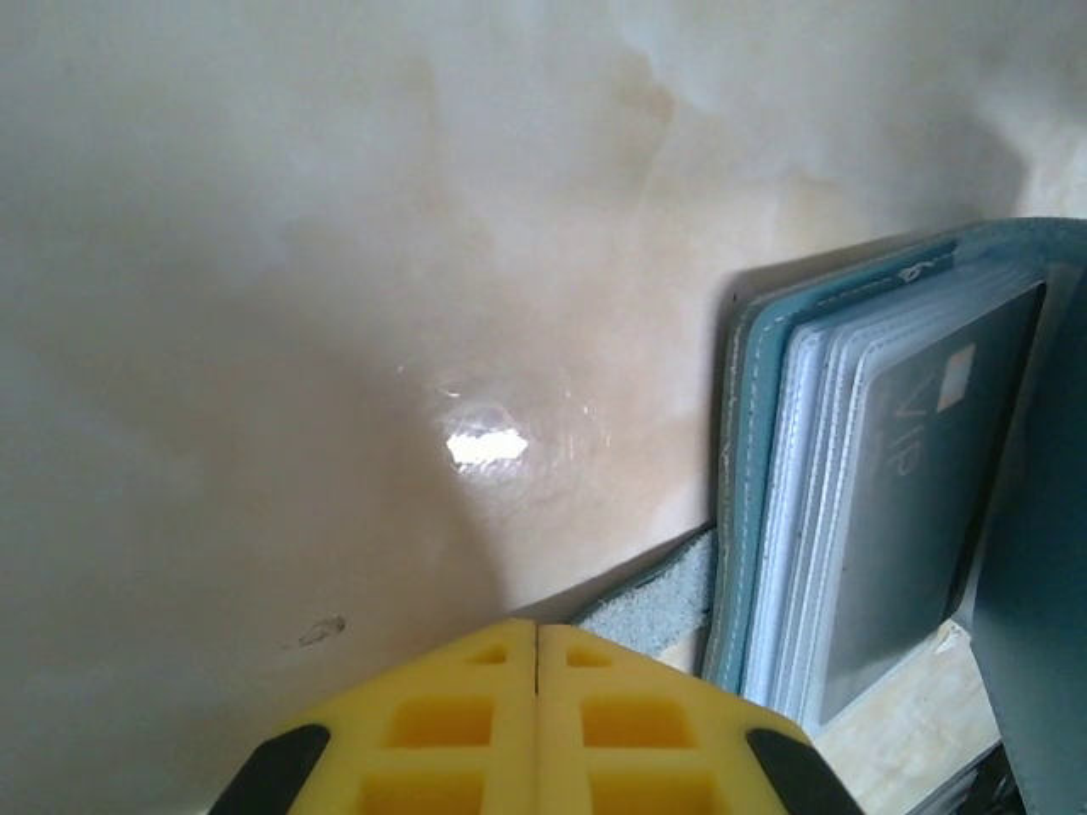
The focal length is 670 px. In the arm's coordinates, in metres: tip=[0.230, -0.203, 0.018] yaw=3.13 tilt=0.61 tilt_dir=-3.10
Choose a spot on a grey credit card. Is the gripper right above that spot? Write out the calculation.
Grey credit card: at (938, 408)
Going straight down, the gripper lands at: (511, 628)
Offset right in the image ≈ 0.075 m
Offset up in the image ≈ 0.024 m
Image right, in the arm's axes = (cos(yaw), sin(yaw)) = (cos(3.13), sin(3.13)) = (-1.000, 0.012)
Image up, in the arm's axes = (-sin(yaw), cos(yaw)) = (-0.012, -1.000)
Move = offset right × image right + offset up × image up = 0.075 × (-1.000, 0.012) + 0.024 × (-0.012, -1.000) = (-0.075, -0.023) m
Goal = tip + move = (0.230, -0.203) + (-0.075, -0.023) = (0.155, -0.226) m
Distance to move = √((-0.075)² + (-0.023)²) = 0.078 m
Lined up (within 0.02 m)? 0.078 ≥ 0.02, so no
